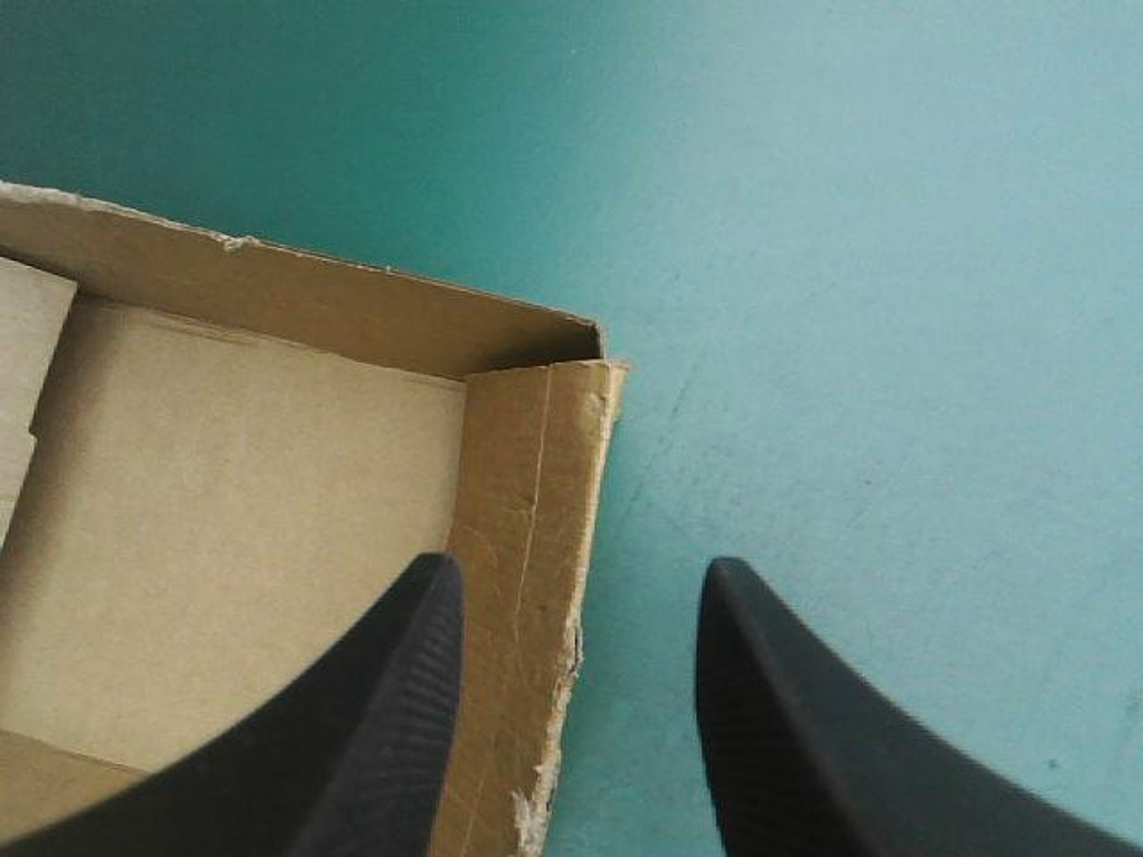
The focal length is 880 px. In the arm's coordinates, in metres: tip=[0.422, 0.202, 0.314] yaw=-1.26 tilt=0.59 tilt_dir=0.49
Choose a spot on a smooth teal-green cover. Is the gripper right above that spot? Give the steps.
Smooth teal-green cover: at (847, 222)
Spot straight below the gripper: (634, 599)
Gap right in the picture: about 0.086 m
Gap up in the picture: about 0.154 m
Picture right, in the arm's axes = (cos(yaw), sin(yaw)) = (cos(-1.26), sin(-1.26)) = (0.306, -0.952)
Picture up, in the arm's axes = (-sin(yaw), cos(yaw)) = (0.952, 0.306)
Move = gap right * picture right + gap up * picture up = 0.086 * (0.306, -0.952) + 0.154 * (0.952, 0.306) = (0.173, -0.035) m
New position = tip + move = (0.422, 0.202) + (0.173, -0.035) = (0.595, 0.167) m
Length of the move = sqrt(0.173^2 + (-0.035)^2) = 0.177 m
Lined up (within 0.02 m)? 0.177 >= 0.02, so no
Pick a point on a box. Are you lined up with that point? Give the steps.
Box: at (268, 424)
Spot straight below the gripper: (634, 599)
Gap right in the picture: about -0.143 m
Gap up in the picture: about 0.064 m
Picture right, in the arm's axes = (cos(yaw), sin(yaw)) = (cos(-1.26), sin(-1.26)) = (0.306, -0.952)
Picture up, in the arm's axes = (-sin(yaw), cos(yaw)) = (0.952, 0.306)
Move = gap right * picture right + gap up * picture up = -0.143 * (0.306, -0.952) + 0.064 * (0.952, 0.306) = (0.017, 0.156) m
New position = tip + move = (0.422, 0.202) + (0.017, 0.156) = (0.439, 0.358) m
Length of the move = sqrt(0.017^2 + 0.156^2) = 0.157 m
Lined up (within 0.02 m)? 0.157 >= 0.02, so no
